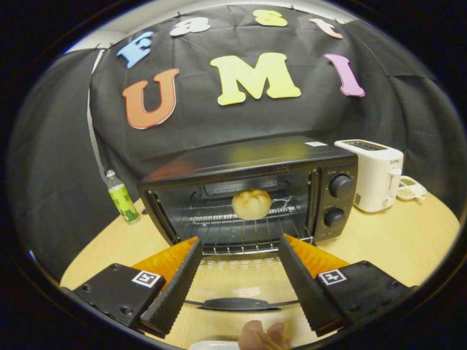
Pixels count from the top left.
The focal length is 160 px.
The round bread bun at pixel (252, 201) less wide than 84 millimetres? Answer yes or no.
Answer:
Yes
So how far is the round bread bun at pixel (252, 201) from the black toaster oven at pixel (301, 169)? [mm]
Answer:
110 millimetres
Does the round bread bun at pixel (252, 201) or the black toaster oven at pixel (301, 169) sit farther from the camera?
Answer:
The round bread bun
